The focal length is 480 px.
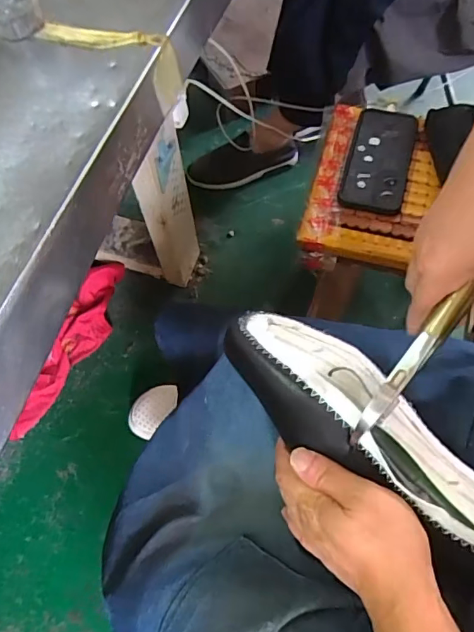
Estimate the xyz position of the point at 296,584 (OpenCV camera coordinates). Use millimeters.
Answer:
(50, 225, 401)

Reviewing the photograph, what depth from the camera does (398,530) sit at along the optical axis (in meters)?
0.309

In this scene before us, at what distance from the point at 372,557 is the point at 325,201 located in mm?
439

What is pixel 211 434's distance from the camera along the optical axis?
18.20 inches

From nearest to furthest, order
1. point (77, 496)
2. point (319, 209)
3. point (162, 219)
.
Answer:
point (319, 209) < point (162, 219) < point (77, 496)

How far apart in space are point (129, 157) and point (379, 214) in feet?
1.140

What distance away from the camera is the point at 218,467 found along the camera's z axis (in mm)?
464

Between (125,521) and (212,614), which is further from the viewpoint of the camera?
(125,521)

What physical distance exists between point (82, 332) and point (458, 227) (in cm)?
89.7

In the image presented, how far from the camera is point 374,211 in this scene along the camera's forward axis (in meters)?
0.604

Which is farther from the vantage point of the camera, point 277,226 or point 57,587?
point 277,226

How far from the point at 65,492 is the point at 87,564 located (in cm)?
13.7

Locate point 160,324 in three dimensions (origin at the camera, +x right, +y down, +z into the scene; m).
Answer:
(-0.087, 0.010, 0.545)

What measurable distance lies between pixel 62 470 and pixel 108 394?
17.1cm

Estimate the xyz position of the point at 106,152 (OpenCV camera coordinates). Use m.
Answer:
(-0.097, -0.122, 0.357)

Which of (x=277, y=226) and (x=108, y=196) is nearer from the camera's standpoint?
(x=108, y=196)

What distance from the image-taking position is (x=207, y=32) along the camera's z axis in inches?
22.11

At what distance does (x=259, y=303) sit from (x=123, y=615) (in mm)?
784

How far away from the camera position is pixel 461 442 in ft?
1.274

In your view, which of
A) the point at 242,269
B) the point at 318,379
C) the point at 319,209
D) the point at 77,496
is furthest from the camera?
the point at 242,269

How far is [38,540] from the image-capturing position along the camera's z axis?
2.959ft

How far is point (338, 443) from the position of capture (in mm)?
345

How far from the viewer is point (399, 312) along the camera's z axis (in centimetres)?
105.7
